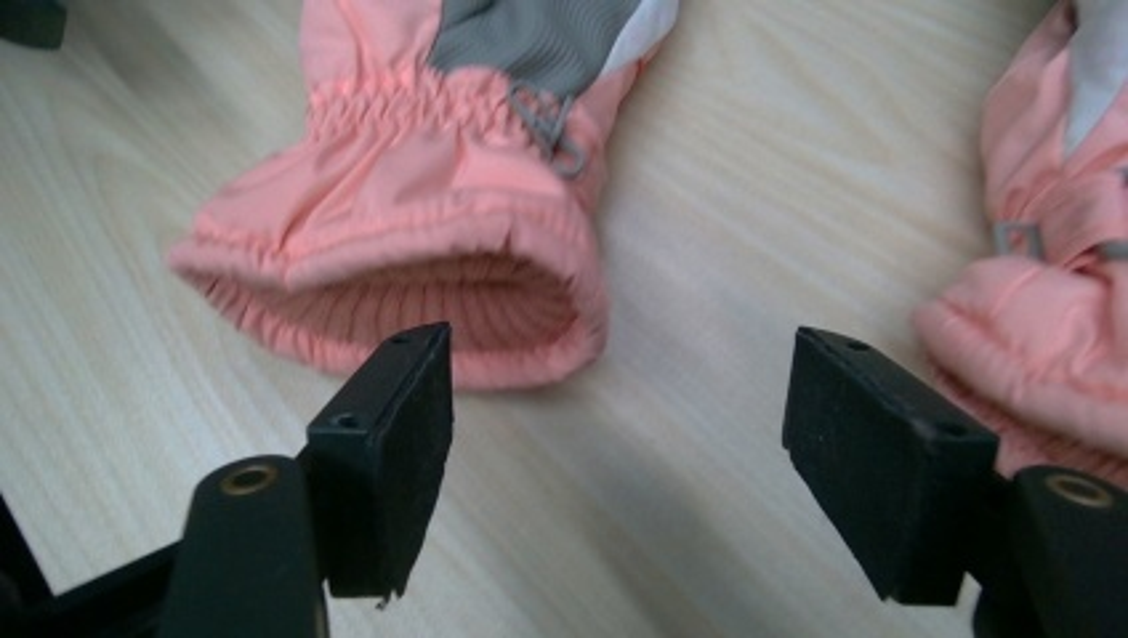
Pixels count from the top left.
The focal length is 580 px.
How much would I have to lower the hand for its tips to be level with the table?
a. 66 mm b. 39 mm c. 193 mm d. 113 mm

b

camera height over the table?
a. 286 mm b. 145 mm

b

